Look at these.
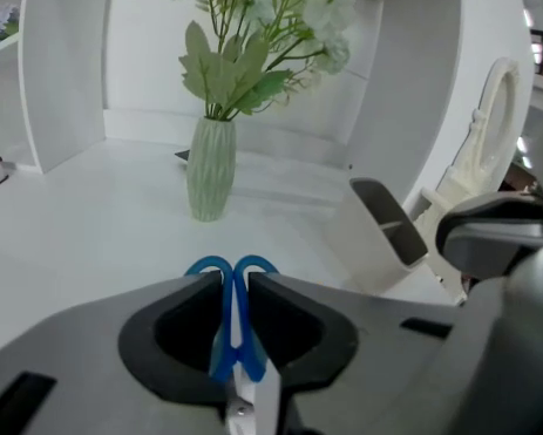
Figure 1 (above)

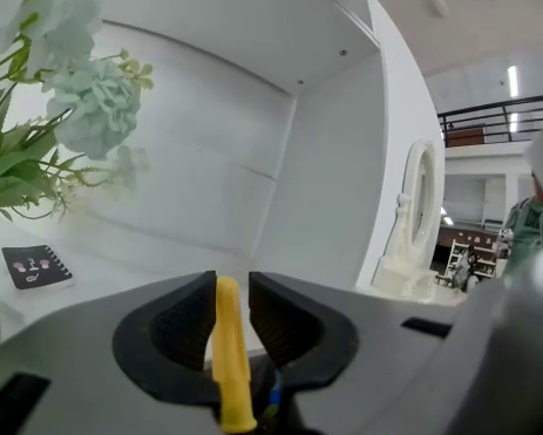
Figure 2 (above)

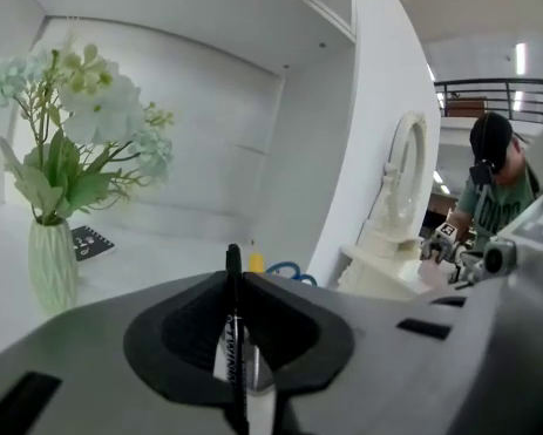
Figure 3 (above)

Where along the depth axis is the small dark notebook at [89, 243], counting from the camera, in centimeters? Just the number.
21.8
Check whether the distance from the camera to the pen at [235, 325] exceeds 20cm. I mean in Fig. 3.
No.
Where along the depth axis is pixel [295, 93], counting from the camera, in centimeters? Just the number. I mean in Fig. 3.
38.2
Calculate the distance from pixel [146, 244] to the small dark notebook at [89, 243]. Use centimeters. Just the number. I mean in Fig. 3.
11.8
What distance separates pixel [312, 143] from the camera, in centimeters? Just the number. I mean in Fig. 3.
34.3
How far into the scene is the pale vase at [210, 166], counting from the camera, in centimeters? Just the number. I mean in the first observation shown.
16.4
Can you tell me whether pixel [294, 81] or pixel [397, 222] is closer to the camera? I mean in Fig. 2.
pixel [294, 81]
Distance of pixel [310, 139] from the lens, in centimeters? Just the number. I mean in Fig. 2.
34.8
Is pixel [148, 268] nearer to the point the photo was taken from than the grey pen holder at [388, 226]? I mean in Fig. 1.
Yes.
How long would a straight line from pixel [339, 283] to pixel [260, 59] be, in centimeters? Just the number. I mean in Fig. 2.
44.3
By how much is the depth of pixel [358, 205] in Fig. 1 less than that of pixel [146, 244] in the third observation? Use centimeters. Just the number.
11.9
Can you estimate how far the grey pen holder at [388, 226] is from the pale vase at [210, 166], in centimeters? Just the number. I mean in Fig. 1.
22.7
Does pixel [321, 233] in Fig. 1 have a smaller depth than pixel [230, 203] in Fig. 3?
Yes.
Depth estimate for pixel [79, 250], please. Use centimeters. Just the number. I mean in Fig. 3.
19.3
